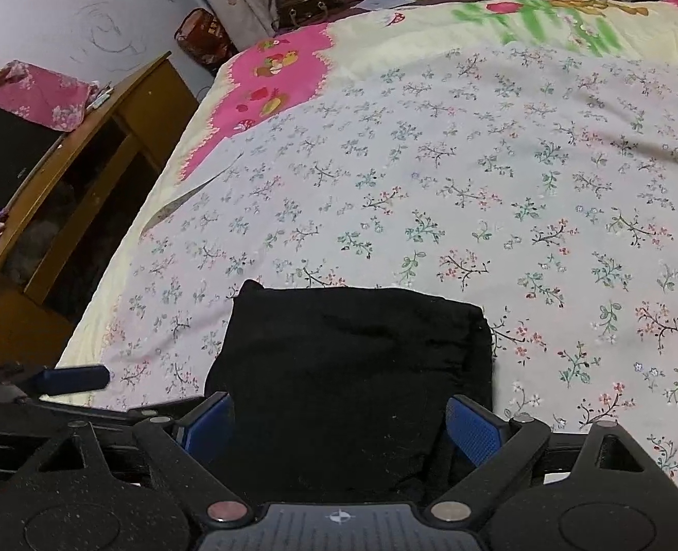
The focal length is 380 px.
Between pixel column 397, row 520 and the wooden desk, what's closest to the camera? Pixel column 397, row 520
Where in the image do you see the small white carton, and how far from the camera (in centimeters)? Small white carton not found
